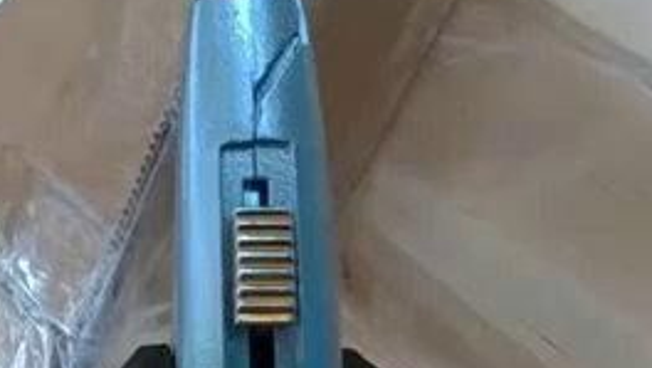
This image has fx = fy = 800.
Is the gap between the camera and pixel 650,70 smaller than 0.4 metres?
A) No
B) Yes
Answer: B) Yes
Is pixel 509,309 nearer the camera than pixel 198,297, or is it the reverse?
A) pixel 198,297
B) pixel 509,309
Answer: A) pixel 198,297
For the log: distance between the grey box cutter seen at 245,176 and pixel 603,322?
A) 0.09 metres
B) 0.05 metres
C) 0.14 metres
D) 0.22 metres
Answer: C) 0.14 metres
